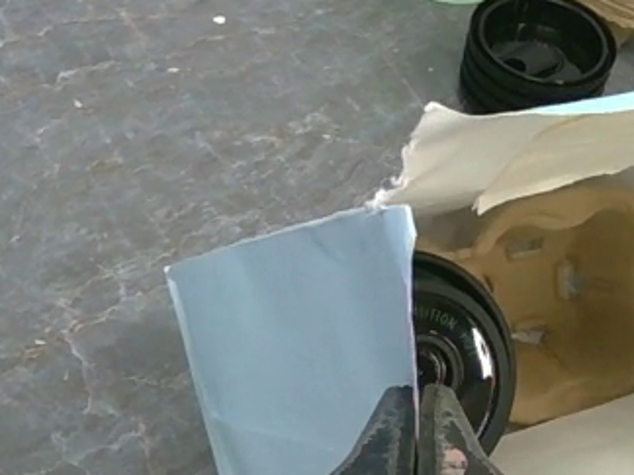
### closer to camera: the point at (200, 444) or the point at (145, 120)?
The point at (200, 444) is the nearer one.

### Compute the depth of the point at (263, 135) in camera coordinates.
The camera is 50.0 centimeters from the point at (263, 135).

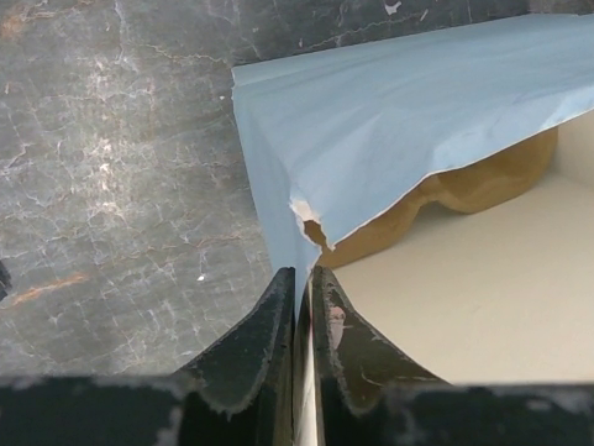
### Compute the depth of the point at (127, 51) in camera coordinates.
The camera is 32.7 centimeters from the point at (127, 51).

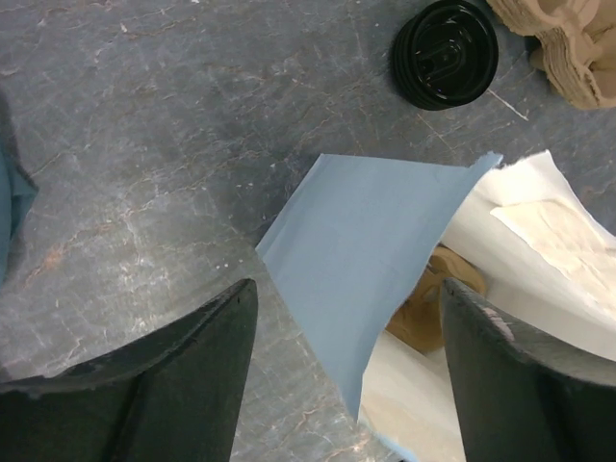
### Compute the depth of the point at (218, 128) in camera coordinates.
The camera is 36.9 centimeters from the point at (218, 128).

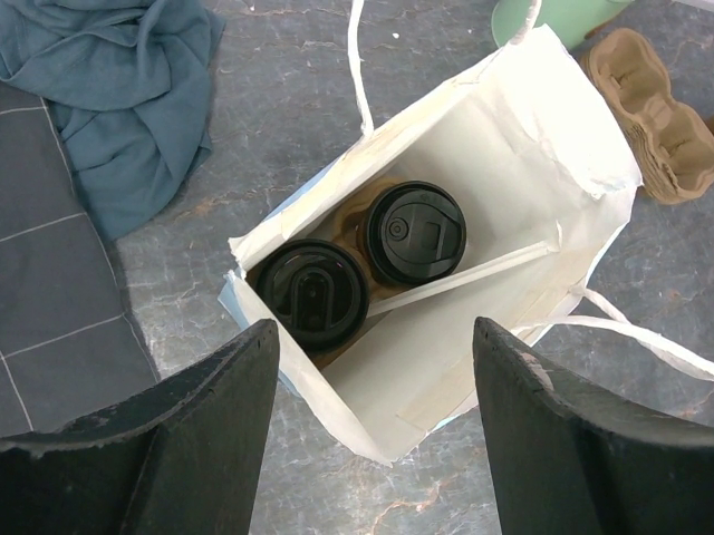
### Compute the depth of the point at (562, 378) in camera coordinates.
The camera is 9.5 centimeters from the point at (562, 378).

